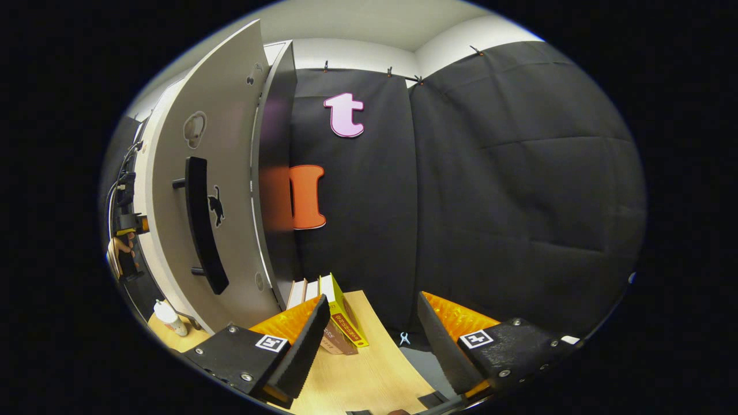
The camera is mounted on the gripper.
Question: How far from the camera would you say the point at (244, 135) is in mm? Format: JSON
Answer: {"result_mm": 126}

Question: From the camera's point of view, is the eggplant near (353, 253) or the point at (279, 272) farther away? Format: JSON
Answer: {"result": null}

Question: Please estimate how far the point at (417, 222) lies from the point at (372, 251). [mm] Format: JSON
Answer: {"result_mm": 146}

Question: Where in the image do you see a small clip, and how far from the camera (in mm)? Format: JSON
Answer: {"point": [405, 338], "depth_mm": 499}

